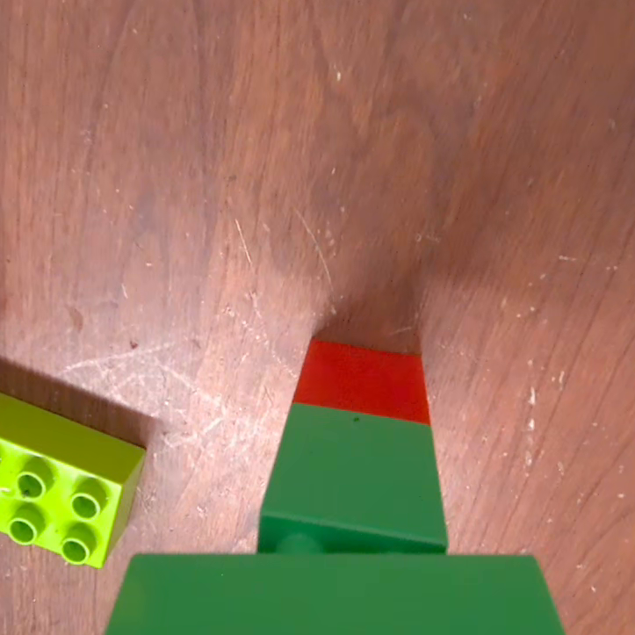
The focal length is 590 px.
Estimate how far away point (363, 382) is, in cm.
14.6
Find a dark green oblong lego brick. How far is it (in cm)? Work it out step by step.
Location: (357, 487)
Edges: (270, 477), (438, 479)
Size in the image = sqrt((438 - 270)**2 + (479 - 477)**2) = 168 px
True size ~ 3.1 cm
Distance from the camera = focal length * true size / size in the image = 590 * 3.1 / 168 = 10.9 cm
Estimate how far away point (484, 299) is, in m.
0.161
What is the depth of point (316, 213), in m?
0.155
